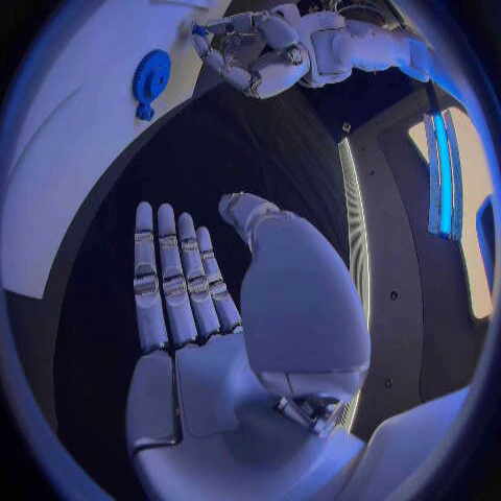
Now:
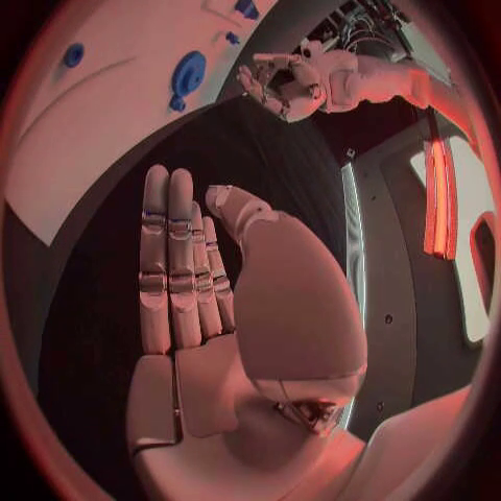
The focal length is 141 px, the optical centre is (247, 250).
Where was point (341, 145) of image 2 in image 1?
[336, 120]
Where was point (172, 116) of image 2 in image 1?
[142, 126]
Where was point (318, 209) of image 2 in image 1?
[317, 190]
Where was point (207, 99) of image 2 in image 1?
[179, 98]
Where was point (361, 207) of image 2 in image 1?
[360, 183]
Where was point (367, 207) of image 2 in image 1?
[367, 183]
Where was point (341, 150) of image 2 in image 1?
[337, 126]
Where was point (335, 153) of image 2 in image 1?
[330, 130]
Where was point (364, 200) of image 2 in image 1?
[364, 176]
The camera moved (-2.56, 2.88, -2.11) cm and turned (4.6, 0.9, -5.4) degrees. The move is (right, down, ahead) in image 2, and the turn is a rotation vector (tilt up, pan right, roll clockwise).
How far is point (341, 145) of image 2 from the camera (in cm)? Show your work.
Same point in image 1: (336, 120)
Lens distortion: too large to triangulate
Depth ≈ 212.2 cm
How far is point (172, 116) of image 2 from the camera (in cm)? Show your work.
Same point in image 1: (142, 126)
Lens distortion: too large to triangulate
Depth ≈ 18.6 cm
